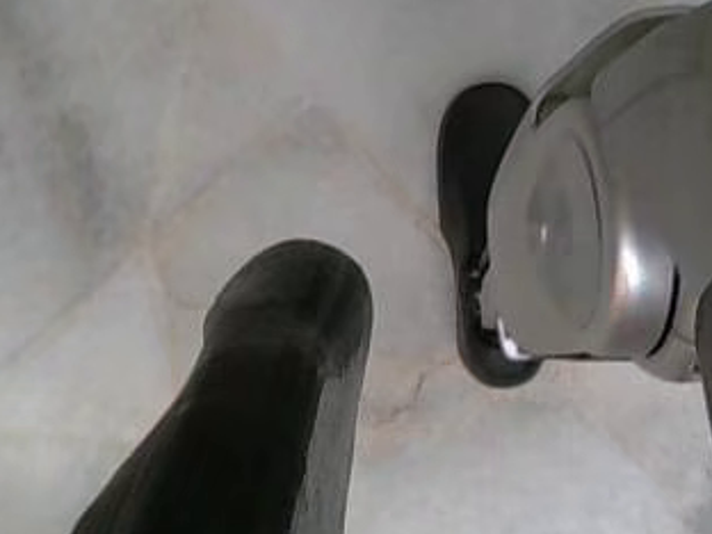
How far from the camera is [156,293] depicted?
581 mm

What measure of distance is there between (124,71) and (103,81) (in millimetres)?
14

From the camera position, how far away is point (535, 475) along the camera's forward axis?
22.92 inches

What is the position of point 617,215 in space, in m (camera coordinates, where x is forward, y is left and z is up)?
(0.207, -0.061, 0.012)

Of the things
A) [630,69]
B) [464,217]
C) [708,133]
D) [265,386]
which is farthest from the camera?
[464,217]

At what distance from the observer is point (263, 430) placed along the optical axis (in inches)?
2.69

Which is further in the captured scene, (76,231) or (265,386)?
(76,231)

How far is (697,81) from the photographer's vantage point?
0.594 feet

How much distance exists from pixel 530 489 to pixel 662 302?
0.41m

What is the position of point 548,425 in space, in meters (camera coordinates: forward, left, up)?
(0.576, -0.125, -0.103)

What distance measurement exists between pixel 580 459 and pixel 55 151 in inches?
14.91

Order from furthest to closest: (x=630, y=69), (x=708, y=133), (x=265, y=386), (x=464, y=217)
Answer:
(x=464, y=217), (x=630, y=69), (x=708, y=133), (x=265, y=386)

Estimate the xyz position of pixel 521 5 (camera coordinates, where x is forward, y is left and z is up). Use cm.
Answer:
(53.6, -10.0, 15.6)

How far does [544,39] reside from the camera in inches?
21.19

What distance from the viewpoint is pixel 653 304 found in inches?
8.09

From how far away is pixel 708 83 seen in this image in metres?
0.18

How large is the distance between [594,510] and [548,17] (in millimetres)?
316

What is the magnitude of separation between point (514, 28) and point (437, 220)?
0.410 ft

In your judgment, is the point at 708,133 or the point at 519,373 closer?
the point at 708,133

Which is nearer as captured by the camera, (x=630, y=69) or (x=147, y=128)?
(x=630, y=69)

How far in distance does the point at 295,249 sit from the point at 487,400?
1.612 ft

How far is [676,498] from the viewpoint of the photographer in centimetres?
57.7

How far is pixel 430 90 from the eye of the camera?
54.9 cm
